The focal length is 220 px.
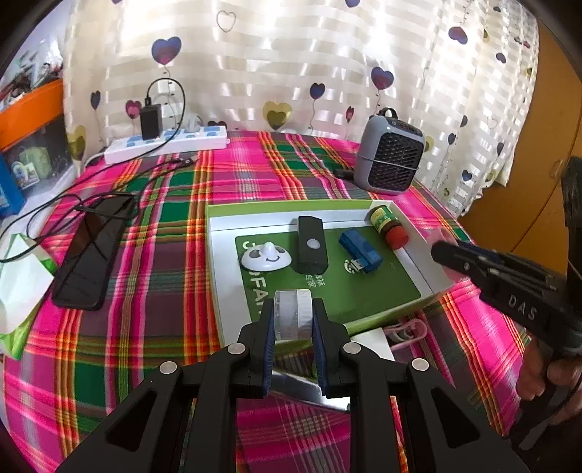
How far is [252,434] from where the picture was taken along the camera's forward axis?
0.112m

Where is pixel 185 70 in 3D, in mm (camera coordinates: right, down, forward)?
(-212, -357, 309)

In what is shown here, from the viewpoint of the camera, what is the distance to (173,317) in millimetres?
160

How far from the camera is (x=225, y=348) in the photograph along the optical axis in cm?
7.5

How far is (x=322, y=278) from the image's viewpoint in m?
0.215

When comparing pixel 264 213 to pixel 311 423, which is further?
pixel 264 213

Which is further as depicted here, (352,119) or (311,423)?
(352,119)

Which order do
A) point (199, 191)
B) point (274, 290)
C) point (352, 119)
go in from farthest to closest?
1. point (352, 119)
2. point (199, 191)
3. point (274, 290)

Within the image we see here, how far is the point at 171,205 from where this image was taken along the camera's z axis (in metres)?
0.249

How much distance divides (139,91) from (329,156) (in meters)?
0.447

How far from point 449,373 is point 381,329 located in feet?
0.344

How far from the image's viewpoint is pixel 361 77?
419 millimetres

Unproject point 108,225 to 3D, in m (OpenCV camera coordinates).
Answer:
(-0.212, -0.025, 0.197)

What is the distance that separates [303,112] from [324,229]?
0.359 meters

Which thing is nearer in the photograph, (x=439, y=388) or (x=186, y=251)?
(x=439, y=388)

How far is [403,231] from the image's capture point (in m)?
0.249

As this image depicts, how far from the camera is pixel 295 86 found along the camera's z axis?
408 mm

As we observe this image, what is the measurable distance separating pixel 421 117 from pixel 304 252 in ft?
2.083

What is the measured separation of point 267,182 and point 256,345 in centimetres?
26.7

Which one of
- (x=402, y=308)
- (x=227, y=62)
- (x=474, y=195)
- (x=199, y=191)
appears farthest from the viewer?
(x=474, y=195)

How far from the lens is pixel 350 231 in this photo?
249mm

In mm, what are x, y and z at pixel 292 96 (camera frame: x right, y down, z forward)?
(5, -342, 426)

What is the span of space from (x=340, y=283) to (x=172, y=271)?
0.164 metres
